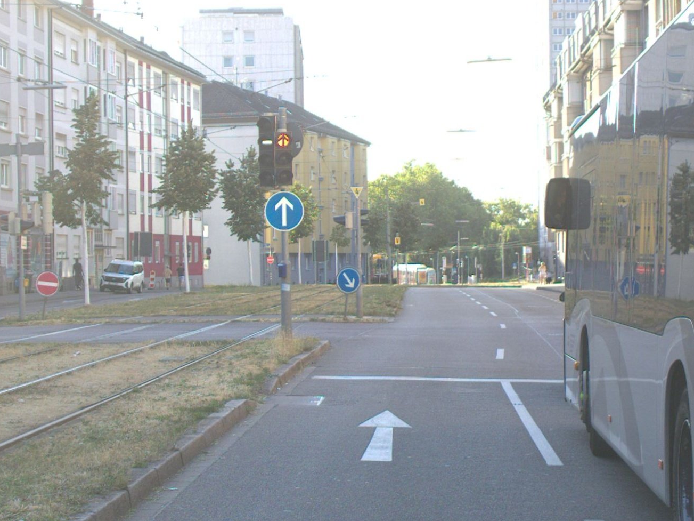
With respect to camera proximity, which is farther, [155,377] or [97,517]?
[155,377]

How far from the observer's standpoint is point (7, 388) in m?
21.9

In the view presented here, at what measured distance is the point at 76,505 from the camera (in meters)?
10.0

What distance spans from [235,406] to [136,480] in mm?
6550

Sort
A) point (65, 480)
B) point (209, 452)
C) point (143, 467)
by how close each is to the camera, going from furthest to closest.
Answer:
point (209, 452)
point (143, 467)
point (65, 480)

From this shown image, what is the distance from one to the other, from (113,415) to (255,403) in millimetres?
1553

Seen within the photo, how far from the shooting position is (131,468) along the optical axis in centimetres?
1206

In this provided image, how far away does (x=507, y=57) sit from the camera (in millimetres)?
62653

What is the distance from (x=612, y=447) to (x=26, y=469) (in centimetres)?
459

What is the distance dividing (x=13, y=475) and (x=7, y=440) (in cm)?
320

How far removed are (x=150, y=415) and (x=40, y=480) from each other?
5494mm

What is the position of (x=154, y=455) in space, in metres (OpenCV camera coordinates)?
(-1.35, 1.36, 12.78)

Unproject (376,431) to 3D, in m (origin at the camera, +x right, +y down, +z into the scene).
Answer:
(0.26, 1.53, 16.52)

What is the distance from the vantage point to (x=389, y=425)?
1720cm

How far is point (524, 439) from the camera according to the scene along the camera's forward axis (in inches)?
635

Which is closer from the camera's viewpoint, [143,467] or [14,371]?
[143,467]

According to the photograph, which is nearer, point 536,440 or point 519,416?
point 536,440

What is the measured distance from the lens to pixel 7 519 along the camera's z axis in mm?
9617

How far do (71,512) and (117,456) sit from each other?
2996mm

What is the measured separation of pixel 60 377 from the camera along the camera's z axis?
23.5 metres

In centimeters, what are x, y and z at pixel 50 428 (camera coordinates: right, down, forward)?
(-268, 151, 1642)

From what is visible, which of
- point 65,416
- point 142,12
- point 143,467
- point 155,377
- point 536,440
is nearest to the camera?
point 143,467

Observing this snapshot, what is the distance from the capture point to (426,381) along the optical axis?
78.1 ft
